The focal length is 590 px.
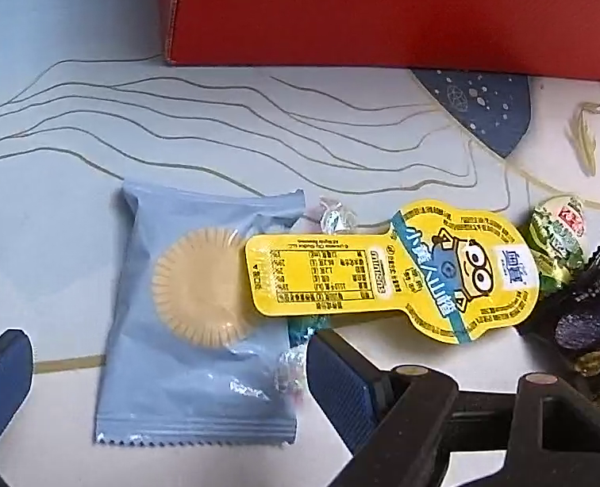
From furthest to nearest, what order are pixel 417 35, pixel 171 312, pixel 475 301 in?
pixel 417 35 → pixel 475 301 → pixel 171 312

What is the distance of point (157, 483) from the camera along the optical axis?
0.558 ft

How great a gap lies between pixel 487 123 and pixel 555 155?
4.1cm

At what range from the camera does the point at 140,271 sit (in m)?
0.178

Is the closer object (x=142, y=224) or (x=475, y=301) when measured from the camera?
(x=142, y=224)

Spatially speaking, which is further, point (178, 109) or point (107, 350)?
point (178, 109)

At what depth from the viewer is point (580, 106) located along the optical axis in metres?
0.288

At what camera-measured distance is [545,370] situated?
8.83 inches

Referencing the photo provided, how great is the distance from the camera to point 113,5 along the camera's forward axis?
0.227 metres

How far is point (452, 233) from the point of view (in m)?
0.216

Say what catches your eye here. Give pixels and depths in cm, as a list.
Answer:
- black packet (598, 337): 20.7 cm
- green packet (558, 242): 22.9 cm
- light blue biscuit packet (194, 369): 17.7 cm

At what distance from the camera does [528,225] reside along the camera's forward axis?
0.242 m

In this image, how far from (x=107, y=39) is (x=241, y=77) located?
0.057 meters

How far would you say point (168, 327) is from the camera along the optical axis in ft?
0.574

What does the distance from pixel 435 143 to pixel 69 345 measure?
0.166m

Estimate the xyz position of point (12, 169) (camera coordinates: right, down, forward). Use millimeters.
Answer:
(-101, -26, 191)

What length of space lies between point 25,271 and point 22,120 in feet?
0.194

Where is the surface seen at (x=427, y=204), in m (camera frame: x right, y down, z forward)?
(0.047, -0.014, 0.216)
